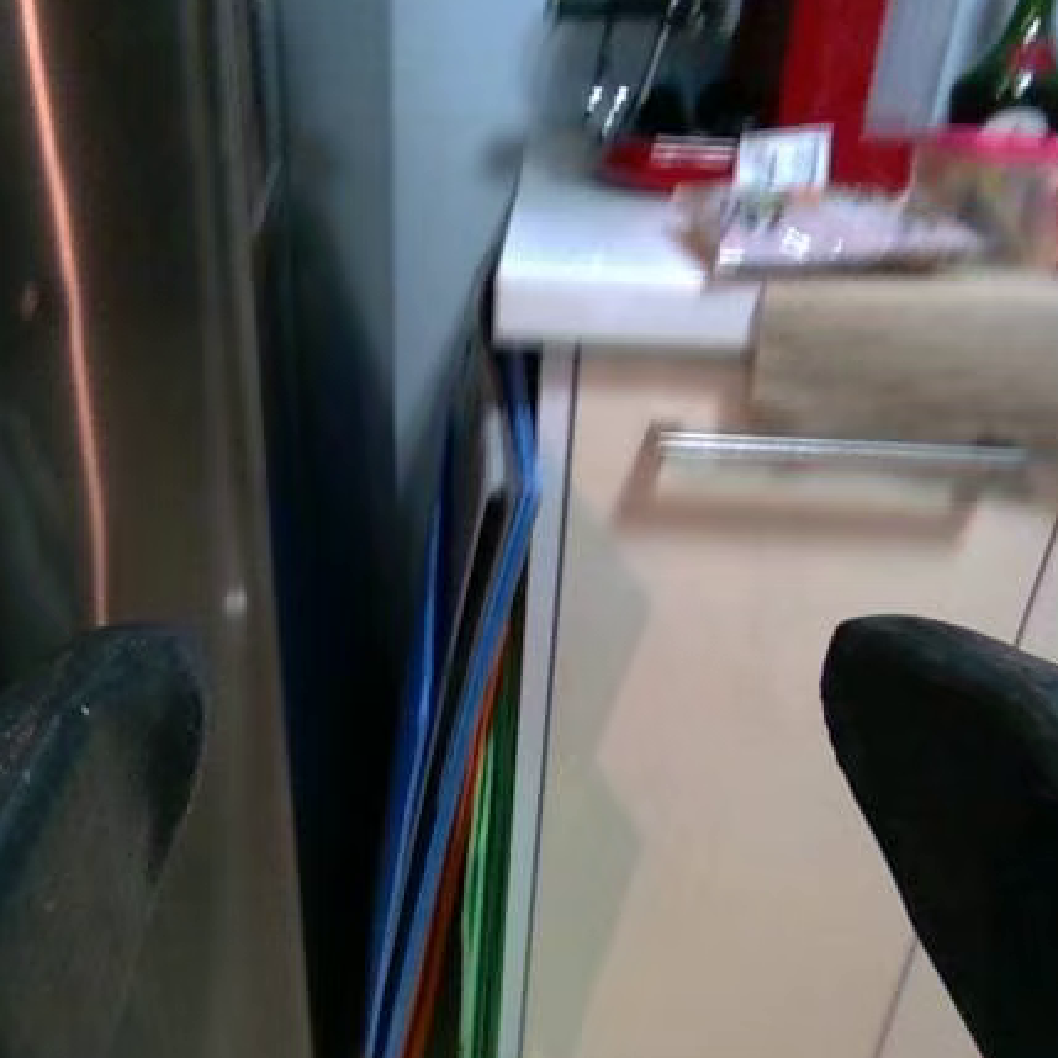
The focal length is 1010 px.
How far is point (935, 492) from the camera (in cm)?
57.8
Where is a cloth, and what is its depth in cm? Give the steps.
Location: (1034, 361)
Endpoints: (981, 438), (987, 278)
Size in the image = √((987 - 981)² + (438 - 278)²) = 160 px
Actual size ≈ 8.3 cm
Depth = focal length × actual size / size in the image = 1010 × 8.3 / 160 = 52.4 cm
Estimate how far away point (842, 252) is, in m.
0.510
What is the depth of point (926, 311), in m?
0.511
